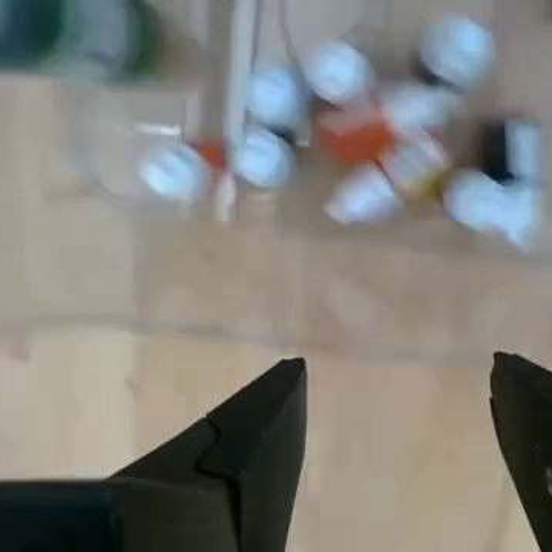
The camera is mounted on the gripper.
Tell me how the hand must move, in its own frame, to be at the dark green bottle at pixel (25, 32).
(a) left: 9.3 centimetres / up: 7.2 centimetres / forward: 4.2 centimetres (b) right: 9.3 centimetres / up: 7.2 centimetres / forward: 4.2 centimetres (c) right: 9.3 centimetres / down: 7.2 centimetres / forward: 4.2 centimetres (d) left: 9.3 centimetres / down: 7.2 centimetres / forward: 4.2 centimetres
(a) left: 9.3 centimetres / up: 7.2 centimetres / forward: 4.2 centimetres
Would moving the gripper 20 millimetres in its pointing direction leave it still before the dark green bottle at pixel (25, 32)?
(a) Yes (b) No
(a) Yes
